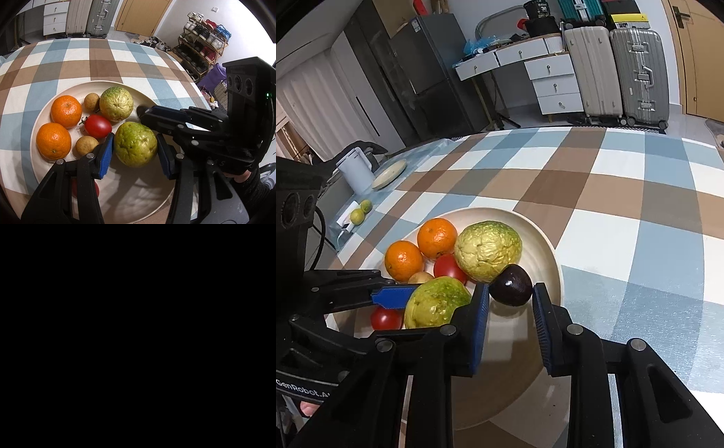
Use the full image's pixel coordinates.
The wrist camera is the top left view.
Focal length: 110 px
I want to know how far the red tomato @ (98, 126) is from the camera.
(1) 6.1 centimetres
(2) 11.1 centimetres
(2)
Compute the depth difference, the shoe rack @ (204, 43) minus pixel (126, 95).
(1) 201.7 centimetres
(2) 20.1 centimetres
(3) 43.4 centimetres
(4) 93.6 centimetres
(4)
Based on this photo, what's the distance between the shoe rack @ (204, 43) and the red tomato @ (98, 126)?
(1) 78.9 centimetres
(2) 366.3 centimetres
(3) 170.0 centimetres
(3)
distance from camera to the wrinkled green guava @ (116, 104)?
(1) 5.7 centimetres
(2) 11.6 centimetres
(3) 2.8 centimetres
(2)
